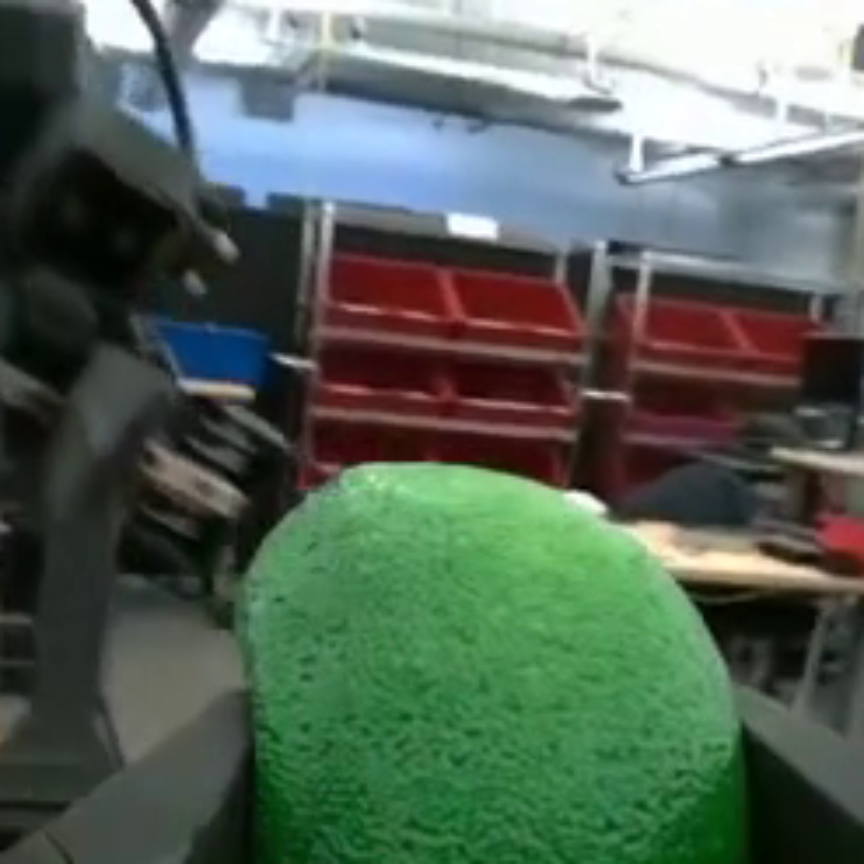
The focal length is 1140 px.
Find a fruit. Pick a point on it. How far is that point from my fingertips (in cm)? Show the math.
Where the fingertips would meet: pixel (481, 731), depth ≈ 10.9 cm
Fruit: pixel (501, 816), depth ≈ 8.5 cm
Ahead = object depth − fingertip depth = 8.5 − 10.9 = -2.4 cm
Right of the fingertips ≈ -0.1 cm
Down from the fingertips ≈ 0.2 cm
Straight-line distance = √(ahead² + right² + down²) = √((-2.4)² + (-0.1)² + 0.2²) = 2.4 cm
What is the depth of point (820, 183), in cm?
525.4
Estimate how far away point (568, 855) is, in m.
0.084
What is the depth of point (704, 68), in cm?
488.7
